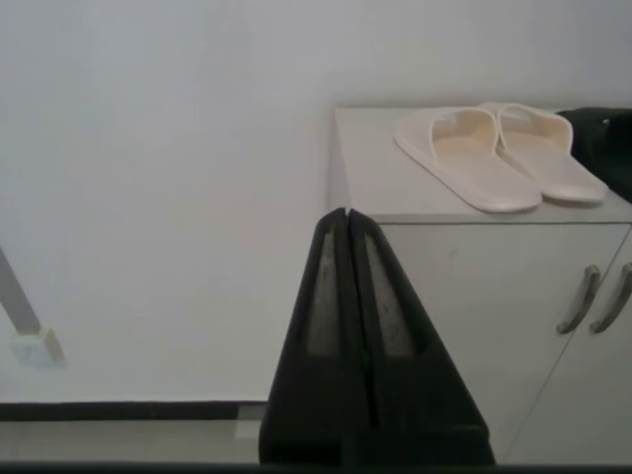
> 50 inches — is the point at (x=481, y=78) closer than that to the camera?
yes
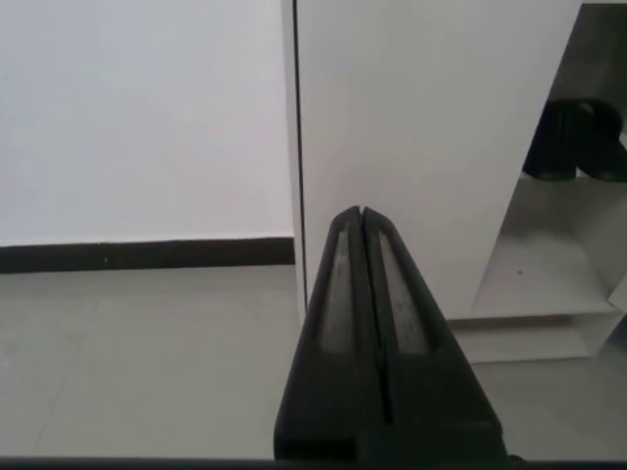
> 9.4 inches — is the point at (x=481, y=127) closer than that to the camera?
no
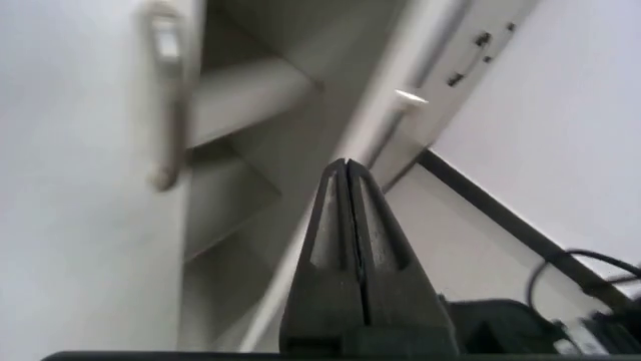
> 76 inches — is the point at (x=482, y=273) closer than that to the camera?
yes
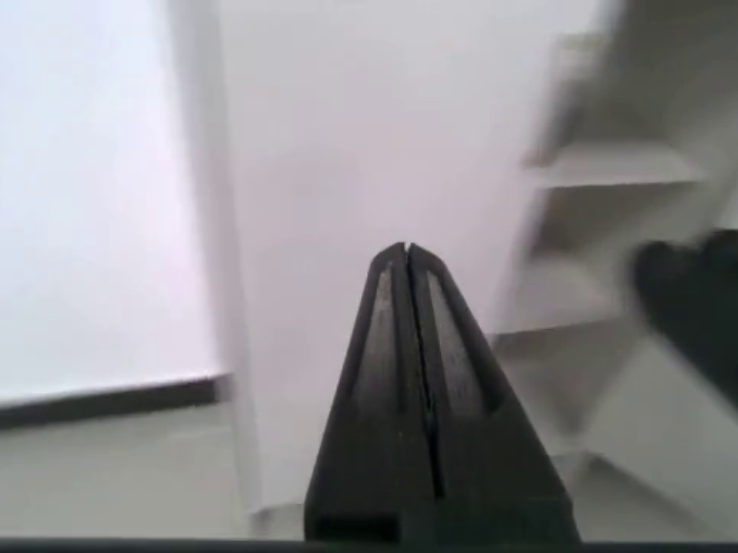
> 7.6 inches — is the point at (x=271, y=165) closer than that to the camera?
no
